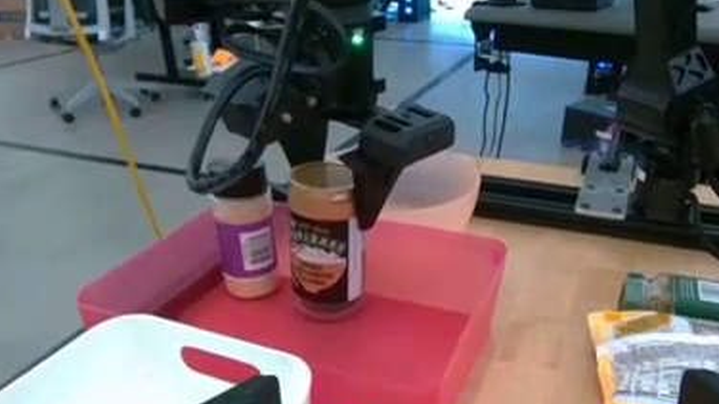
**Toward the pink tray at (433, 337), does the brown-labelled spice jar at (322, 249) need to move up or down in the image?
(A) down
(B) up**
(A) down

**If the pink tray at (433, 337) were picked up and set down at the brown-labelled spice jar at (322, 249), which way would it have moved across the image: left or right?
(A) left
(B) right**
(A) left

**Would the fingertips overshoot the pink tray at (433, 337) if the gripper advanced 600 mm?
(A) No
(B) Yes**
(B) Yes

